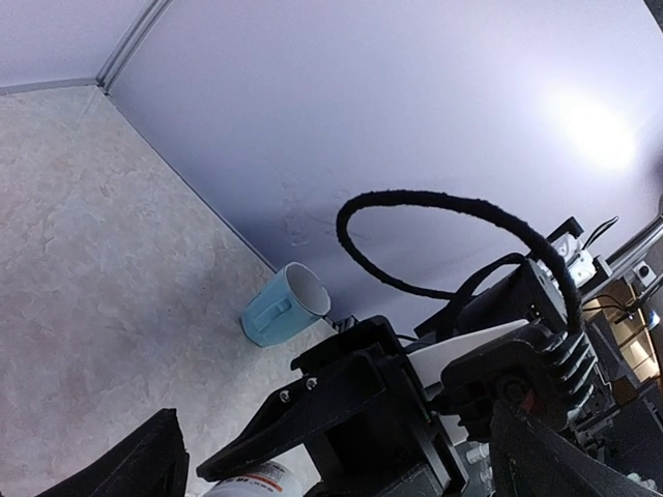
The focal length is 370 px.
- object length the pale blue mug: 0.13 m
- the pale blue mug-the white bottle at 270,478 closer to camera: the white bottle
